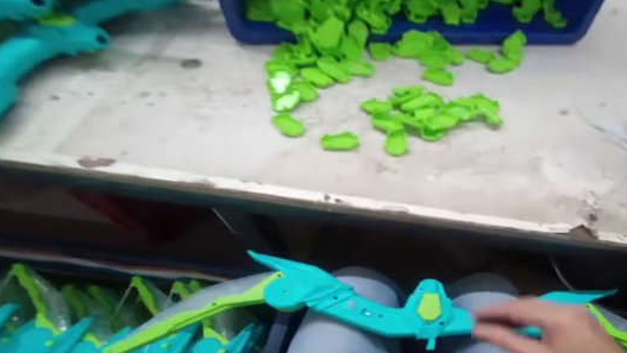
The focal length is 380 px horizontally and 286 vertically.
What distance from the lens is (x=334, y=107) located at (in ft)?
1.576

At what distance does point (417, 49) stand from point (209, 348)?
62.7 centimetres

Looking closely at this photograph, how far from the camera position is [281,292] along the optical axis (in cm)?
39.8

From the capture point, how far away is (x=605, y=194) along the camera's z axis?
1.168 ft

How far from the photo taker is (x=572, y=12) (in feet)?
1.835

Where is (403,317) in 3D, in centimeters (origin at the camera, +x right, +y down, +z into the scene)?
(8.8, 18.9, 35.6)

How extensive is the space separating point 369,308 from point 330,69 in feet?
1.202

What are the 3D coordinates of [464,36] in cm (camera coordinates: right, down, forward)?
(20.7, -24.4, 56.2)

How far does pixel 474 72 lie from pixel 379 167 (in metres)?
0.240

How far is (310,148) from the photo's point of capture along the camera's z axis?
431 mm

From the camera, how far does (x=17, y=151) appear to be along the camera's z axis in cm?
45.4

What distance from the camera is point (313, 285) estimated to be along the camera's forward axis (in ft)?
1.302

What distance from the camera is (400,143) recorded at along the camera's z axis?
0.423 m

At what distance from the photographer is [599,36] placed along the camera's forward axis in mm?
560

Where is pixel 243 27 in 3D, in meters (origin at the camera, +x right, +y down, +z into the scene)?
(-0.069, -0.215, 0.551)
